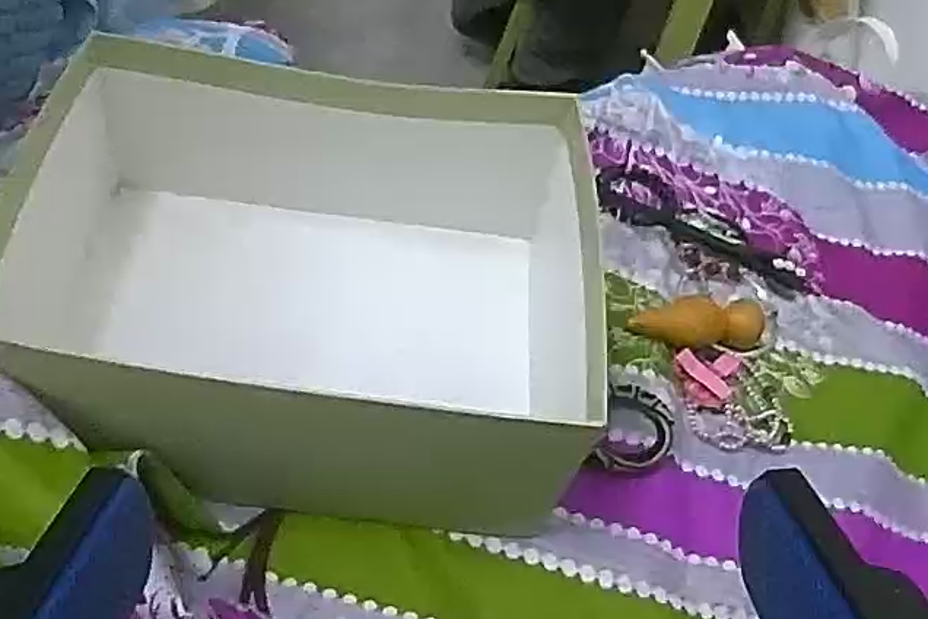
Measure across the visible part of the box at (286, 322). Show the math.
Physical span ~ 20.0 cm
Edge pixels: (262, 504), (319, 73)
Span in pixels = sqrt((319 - 262)**2 + (504 - 73)**2) = 435 px
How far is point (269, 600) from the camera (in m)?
0.355
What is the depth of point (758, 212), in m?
0.556
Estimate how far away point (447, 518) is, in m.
0.378
